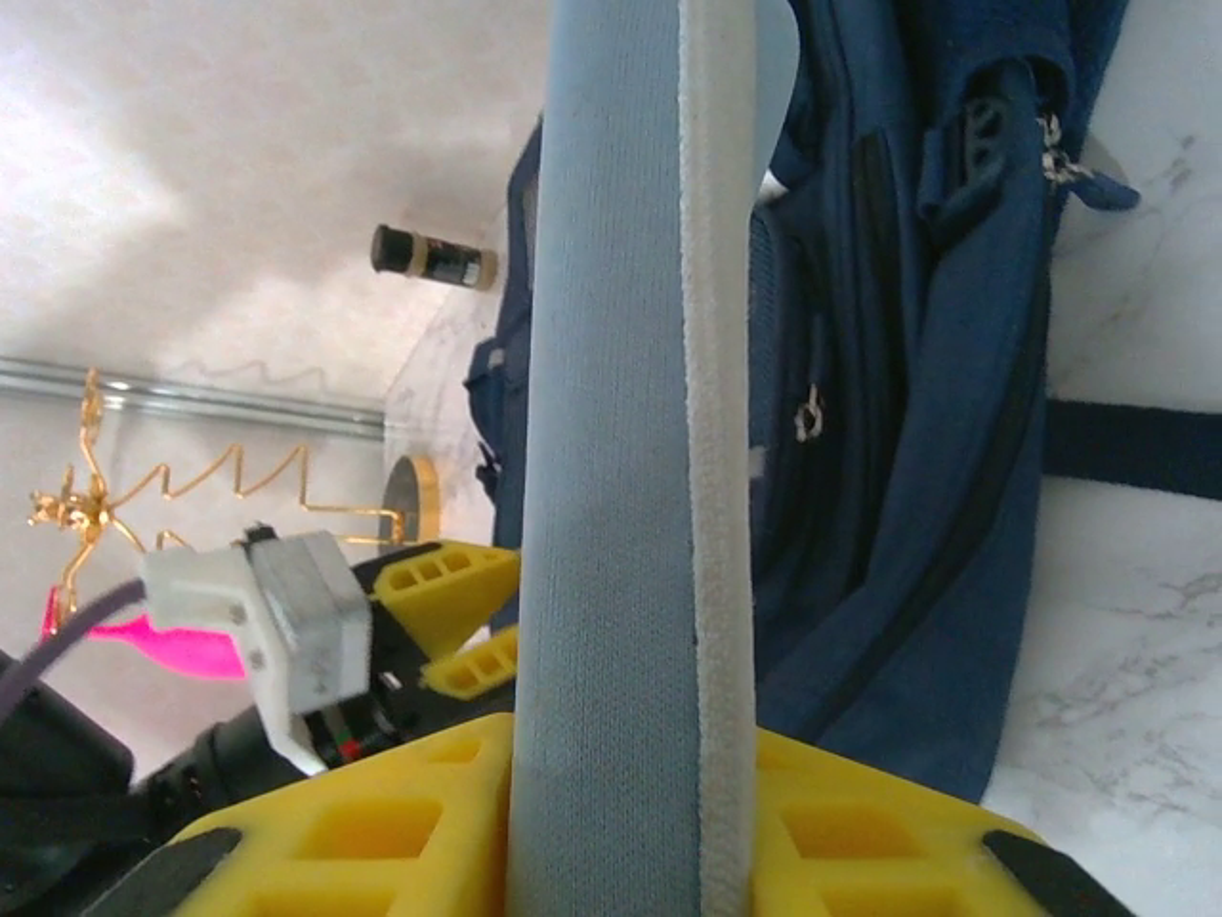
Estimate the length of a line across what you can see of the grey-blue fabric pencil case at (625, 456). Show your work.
Actual size ≈ 2.1 cm
Endpoints: (528, 452), (748, 463)
Size in the image = √((748 − 528)² + (463 − 452)²) = 220 px
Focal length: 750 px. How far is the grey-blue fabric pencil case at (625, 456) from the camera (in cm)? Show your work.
Distance = focal length × actual size / size in the image = 750 × 2.1 / 220 = 7.2 cm
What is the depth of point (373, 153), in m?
0.609
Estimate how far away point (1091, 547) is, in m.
0.226
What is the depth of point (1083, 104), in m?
0.237
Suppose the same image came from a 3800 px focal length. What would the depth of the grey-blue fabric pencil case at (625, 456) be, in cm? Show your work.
Distance = focal length × actual size / size in the image = 3800 × 2.1 / 220 = 36.3 cm
